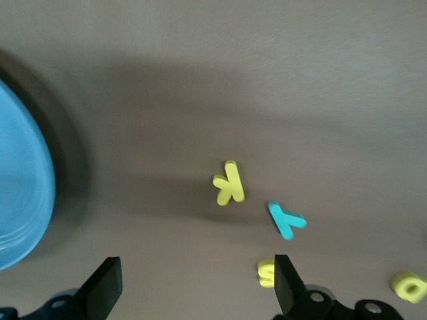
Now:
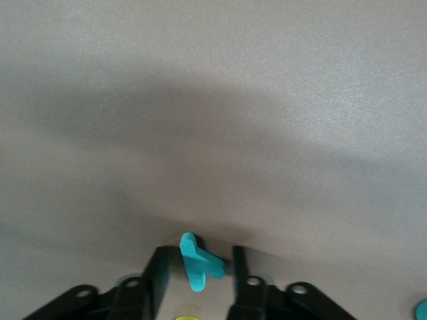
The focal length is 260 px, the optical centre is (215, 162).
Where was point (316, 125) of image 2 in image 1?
[358, 114]
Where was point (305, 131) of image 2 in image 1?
[350, 119]
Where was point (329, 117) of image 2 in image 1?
[367, 108]
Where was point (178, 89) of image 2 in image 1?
[258, 99]
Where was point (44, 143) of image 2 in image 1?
[161, 148]
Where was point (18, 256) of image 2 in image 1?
[144, 229]
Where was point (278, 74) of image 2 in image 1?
[330, 81]
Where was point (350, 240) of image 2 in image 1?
[385, 192]
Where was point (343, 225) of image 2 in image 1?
[379, 183]
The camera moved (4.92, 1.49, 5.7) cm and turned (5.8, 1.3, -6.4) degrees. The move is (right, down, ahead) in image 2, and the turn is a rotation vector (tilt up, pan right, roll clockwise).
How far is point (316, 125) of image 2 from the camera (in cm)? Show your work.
Same point in image 1: (358, 114)
Lens distortion: small
Without the rotation = (358, 114) rotated by (-5.8, -1.3, 6.4) degrees = (352, 157)
Shift in x = 352 − 316 = 36 px
Pixels from centre = 352 − 215 = 137 px
Depth = (focal length × move right − pixels from centre × move ahead) ÷ shift = (260 × 4.92 − 137 × 5.7) ÷ 36 = (1279.2 − 780.9) ÷ 36 = 498.3 ÷ 36 = 13.8 cm
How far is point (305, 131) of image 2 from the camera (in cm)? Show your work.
Same point in image 1: (350, 119)
Lens distortion: small
Without the rotation = (350, 119) rotated by (-5.8, -1.3, 6.4) degrees = (344, 161)
Shift in x = 344 − 305 = 39 px
Pixels from centre = 344 − 215 = 129 px
Depth = (focal length × move right − pixels from centre × move ahead) ÷ shift = (260 × 4.92 − 129 × 5.7) ÷ 39 = (1279.2 − 735.3) ÷ 39 = 543.9 ÷ 39 = 13.9 cm
